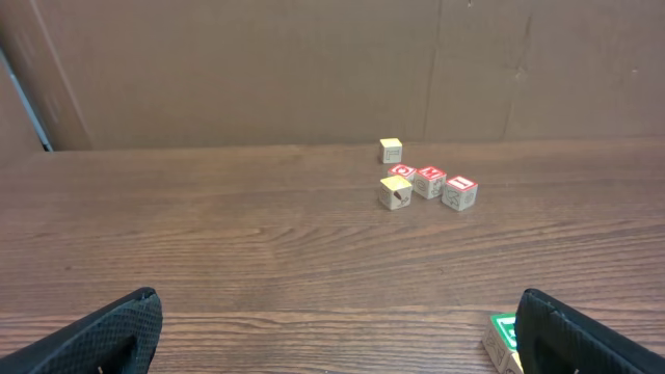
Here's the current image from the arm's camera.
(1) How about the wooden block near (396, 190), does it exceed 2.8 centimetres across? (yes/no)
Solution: yes
